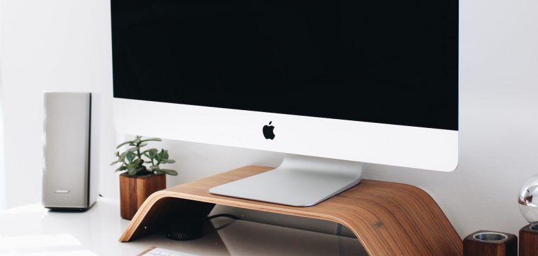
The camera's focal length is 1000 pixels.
Less than 10 ft from the camera: is that where the black round object under stand at (184, 229) is? -> Yep.
Kindly provide the distance between the silver imac stand foot at (296, 181) and the black cable at (223, 216). -> 0.8 ft.
How far back from the lens is the black cable at (223, 216)? -> 5.9 ft.
